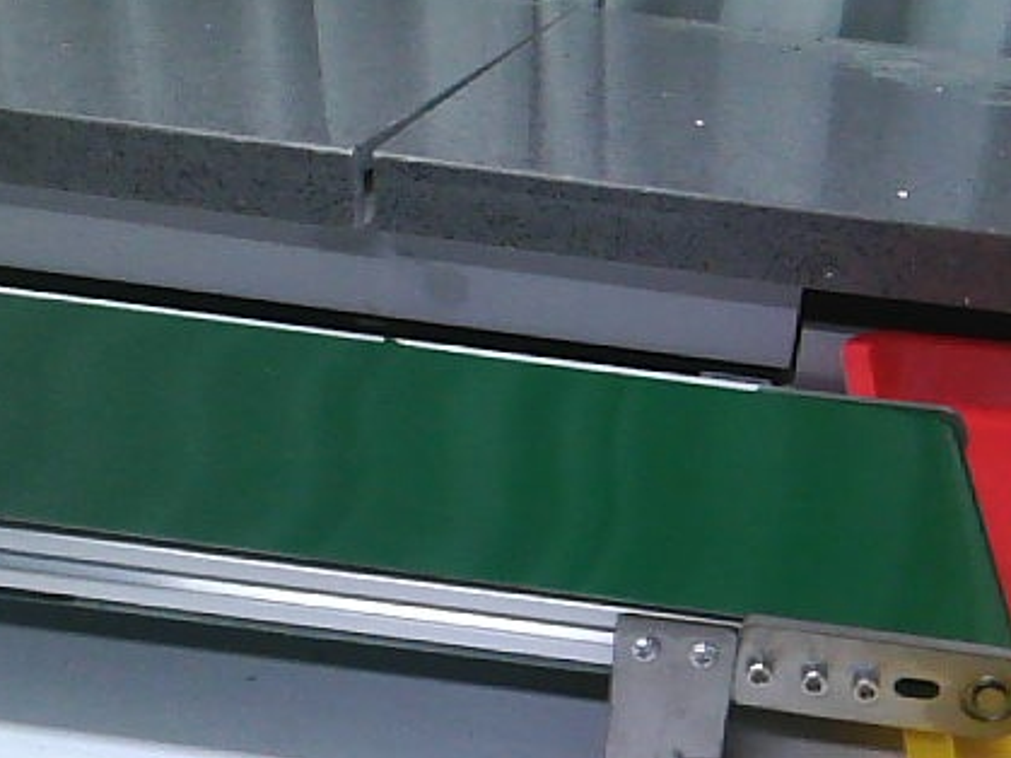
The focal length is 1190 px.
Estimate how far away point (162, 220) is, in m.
0.620
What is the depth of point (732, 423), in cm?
41.9
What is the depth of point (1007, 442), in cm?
58.8
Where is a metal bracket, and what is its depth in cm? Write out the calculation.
Location: (674, 667)
Edge pixels: (611, 709), (724, 721)
Span in the image = sqrt((724 - 611)**2 + (721 - 709)**2) = 114 px
True span ~ 3.2 cm
Depth = focal length * true span / span in the image = 1190 * 3.2 / 114 = 33.4 cm
